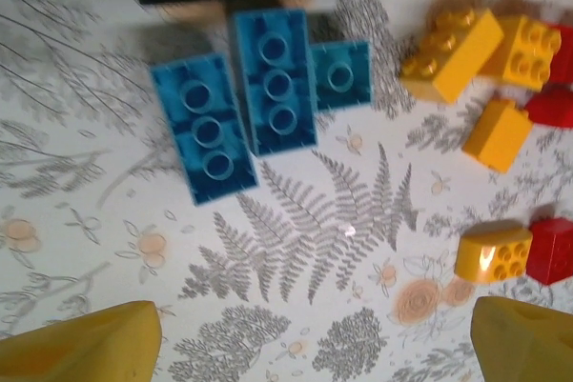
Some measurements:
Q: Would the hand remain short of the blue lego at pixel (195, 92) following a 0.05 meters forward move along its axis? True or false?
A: True
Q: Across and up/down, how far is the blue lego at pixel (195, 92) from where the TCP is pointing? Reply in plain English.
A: 0.051 meters left and 0.036 meters up.
